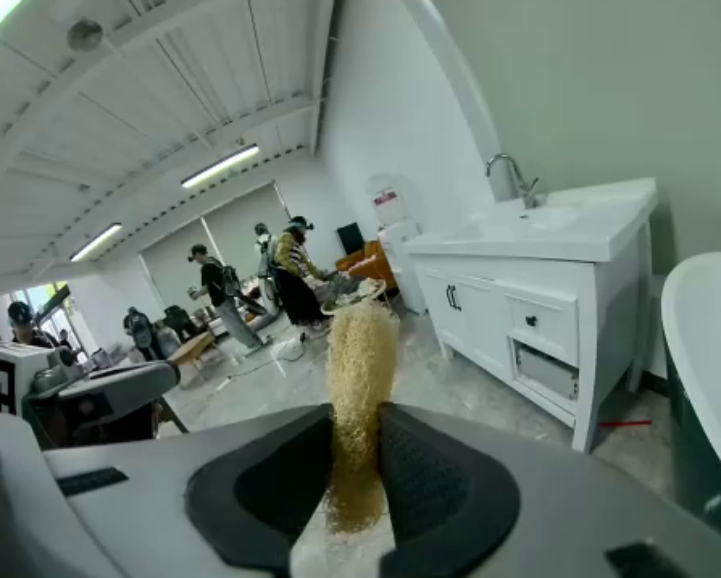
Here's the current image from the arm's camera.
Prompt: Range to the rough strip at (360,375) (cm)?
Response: 10.1 centimeters

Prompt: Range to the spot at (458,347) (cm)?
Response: 126.1 centimeters

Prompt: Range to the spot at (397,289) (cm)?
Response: 293.9 centimeters

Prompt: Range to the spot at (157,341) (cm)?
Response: 351.1 centimeters

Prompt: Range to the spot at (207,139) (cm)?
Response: 257.9 centimeters

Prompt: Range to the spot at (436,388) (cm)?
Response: 132.8 centimeters

